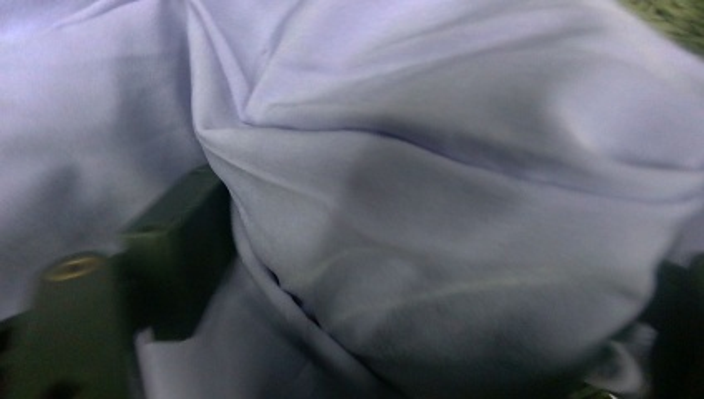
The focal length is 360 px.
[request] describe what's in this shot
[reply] A blurry close-up of pale lilac-grey fabric bunched into folds, with dark green-black gripper parts at the lower left and right edges and a patch of green at the top right corner.
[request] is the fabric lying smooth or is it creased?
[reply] It's creased, with several folds running across it.
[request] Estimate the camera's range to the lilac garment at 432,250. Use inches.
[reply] 3.4 inches.
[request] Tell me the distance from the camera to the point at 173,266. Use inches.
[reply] 2.9 inches.
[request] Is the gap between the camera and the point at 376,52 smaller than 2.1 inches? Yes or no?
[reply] No.
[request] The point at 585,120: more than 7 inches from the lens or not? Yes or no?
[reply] No.
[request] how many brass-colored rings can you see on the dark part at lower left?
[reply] There is one brass-colored ring visible there.
